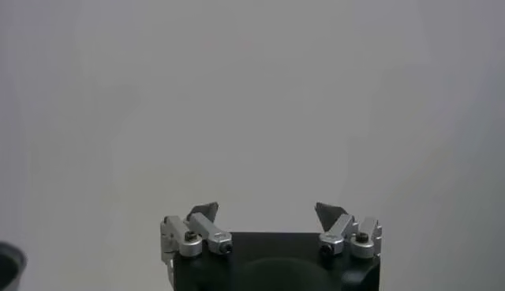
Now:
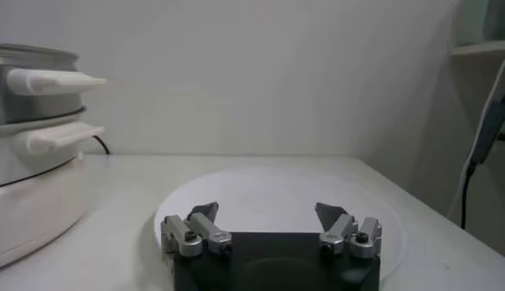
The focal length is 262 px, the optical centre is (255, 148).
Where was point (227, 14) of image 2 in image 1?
[274, 186]
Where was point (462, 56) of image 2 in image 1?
out of view
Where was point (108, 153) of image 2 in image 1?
out of view
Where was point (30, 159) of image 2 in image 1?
out of view
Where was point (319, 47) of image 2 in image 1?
[406, 246]
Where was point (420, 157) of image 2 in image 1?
out of view
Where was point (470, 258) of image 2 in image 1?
out of view
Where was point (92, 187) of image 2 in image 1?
out of view
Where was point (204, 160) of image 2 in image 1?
out of view
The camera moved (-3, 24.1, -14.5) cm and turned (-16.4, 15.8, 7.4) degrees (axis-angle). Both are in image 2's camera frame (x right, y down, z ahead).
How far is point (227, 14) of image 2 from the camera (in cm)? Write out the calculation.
Match in image 1: (274, 186)
Lens distortion: small
Without the rotation = (274, 186) rotated by (16.4, -15.8, -7.4) degrees = (201, 112)
Disparity in y = 112 - 14 = 98 px
Pixels from centre = 112 - 148 = -36 px
Depth = (focal length · move down - pixels from centre · move ahead) / disparity = (262 · 24.1 - (-36) · (-14.5)) / 98 = (6314.2 - 522) / 98 = 5792.2 / 98 = 59.1 cm
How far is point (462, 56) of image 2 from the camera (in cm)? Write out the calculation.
Match in image 1: out of view, so can't triangulate
Depth ≈ 65.1 cm
